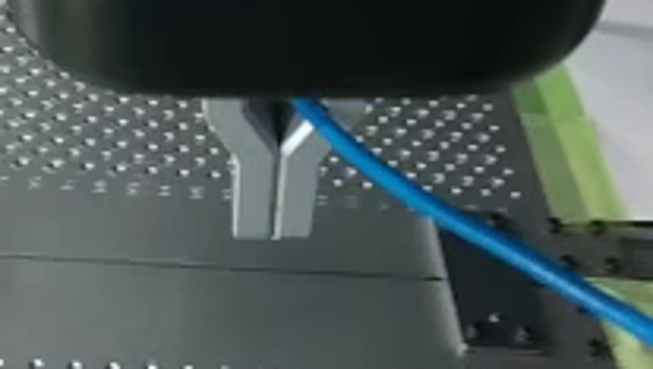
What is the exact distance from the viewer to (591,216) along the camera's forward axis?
2.156 ft

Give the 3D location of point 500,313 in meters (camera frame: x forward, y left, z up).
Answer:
(0.581, -0.100, -0.076)

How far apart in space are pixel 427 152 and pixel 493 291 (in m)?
0.11

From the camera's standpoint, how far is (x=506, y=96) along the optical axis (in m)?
0.72

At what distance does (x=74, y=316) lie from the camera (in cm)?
51.1

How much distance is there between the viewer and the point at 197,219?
1.888 feet

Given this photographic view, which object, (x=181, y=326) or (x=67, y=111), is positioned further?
(x=67, y=111)

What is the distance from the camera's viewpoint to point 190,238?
0.56 m

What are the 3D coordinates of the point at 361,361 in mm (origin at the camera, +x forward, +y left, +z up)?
(540, -19, -98)

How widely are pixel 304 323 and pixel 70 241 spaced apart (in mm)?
142

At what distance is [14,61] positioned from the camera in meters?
0.62

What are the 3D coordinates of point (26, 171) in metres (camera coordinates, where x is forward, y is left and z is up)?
(0.566, 0.182, 0.008)

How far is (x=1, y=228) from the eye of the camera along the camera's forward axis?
536mm

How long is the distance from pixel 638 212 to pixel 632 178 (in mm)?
32

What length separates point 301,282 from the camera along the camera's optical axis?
1.849 ft

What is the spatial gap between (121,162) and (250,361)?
156 millimetres

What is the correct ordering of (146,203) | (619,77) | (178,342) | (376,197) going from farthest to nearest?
(619,77), (376,197), (146,203), (178,342)

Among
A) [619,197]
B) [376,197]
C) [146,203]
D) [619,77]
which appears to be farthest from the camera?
[619,77]

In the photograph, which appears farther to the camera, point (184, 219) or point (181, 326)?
point (184, 219)

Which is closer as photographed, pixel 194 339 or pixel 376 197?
pixel 194 339

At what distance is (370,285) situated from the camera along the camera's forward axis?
575 millimetres

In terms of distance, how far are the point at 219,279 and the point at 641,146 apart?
13.34 inches

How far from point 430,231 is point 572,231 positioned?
96 millimetres
